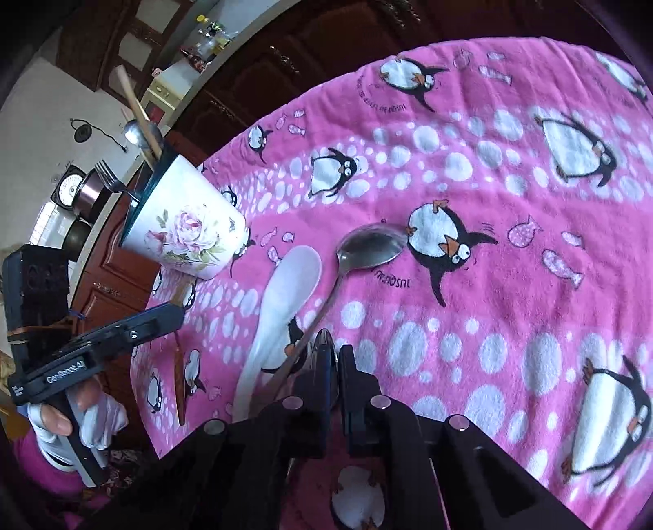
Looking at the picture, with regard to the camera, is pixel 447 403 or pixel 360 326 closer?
pixel 447 403

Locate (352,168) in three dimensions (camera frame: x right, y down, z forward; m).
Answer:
(0.018, -0.096, 0.182)

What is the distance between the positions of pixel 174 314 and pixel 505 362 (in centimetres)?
19.3

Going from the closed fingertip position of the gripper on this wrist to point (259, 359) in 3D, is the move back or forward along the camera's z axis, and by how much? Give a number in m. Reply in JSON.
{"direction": "forward", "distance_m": 0.024}

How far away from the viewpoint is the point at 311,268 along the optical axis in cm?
16.0

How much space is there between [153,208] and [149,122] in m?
0.093

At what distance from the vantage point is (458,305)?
10.2cm

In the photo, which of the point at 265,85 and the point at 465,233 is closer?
the point at 465,233

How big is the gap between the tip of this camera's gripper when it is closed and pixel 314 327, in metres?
0.024

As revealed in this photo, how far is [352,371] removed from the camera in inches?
4.00

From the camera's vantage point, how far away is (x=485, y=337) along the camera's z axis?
0.089 meters

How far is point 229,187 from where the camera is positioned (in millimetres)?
322

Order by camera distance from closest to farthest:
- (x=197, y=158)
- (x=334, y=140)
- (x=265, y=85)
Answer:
1. (x=334, y=140)
2. (x=265, y=85)
3. (x=197, y=158)

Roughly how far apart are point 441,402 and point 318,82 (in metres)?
0.969

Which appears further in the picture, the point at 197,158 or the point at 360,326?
the point at 197,158

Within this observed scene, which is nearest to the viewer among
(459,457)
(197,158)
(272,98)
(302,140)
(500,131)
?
(459,457)

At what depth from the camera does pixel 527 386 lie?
6.9 cm

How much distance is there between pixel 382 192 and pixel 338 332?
0.320 feet

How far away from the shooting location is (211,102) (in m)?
0.789

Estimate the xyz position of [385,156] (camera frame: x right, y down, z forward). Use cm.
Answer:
(4.2, -10.0, 16.6)

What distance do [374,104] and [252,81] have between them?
89.5cm

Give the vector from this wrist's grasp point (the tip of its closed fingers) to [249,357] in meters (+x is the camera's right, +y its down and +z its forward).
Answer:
(-0.053, 0.008, 0.026)

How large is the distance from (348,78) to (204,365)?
28.9 centimetres

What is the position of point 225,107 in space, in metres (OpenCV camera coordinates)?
(-0.450, -0.798, 0.815)

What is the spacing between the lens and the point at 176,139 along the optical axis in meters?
0.988

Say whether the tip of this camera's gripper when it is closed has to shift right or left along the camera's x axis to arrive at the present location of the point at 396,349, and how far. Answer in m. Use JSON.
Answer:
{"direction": "right", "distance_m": 0.030}

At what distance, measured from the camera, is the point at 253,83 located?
694mm
